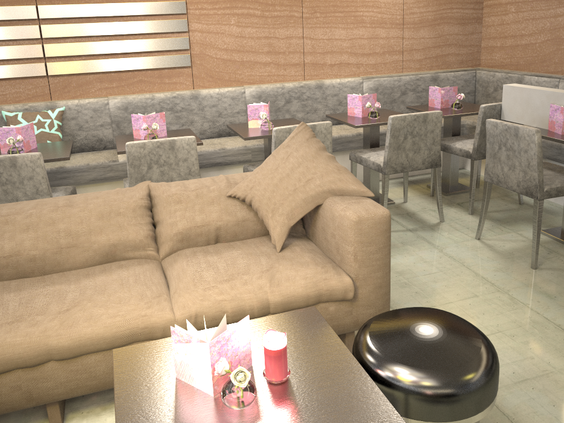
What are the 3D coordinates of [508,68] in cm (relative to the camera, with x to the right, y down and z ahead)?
(204, -129, 472)

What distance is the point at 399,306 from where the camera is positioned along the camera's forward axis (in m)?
2.62

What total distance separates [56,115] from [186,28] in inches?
46.6

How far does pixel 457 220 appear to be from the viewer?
3616mm

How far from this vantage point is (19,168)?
2679 mm

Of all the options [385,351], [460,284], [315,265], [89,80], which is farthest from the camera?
[89,80]

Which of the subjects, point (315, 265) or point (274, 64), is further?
point (274, 64)

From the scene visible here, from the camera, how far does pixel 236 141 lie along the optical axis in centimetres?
412

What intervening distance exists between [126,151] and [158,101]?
1339 millimetres

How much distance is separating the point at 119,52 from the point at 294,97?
4.68ft

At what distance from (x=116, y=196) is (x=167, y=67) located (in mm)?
2132

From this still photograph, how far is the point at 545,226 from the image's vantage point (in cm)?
345

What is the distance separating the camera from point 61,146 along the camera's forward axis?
3304 millimetres

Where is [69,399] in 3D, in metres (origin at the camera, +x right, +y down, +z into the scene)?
(-0.80, 0.71, 2.10)

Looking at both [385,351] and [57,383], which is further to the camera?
[57,383]

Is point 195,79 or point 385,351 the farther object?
point 195,79

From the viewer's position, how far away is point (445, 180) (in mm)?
4216

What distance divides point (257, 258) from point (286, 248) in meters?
0.14

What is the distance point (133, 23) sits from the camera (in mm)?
3964

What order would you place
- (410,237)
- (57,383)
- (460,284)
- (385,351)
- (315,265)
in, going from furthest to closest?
(410,237)
(460,284)
(315,265)
(57,383)
(385,351)

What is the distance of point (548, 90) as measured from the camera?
10.2 feet

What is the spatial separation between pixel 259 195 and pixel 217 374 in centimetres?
104

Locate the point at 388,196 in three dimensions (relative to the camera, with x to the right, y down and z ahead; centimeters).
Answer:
(83, -12, 415)
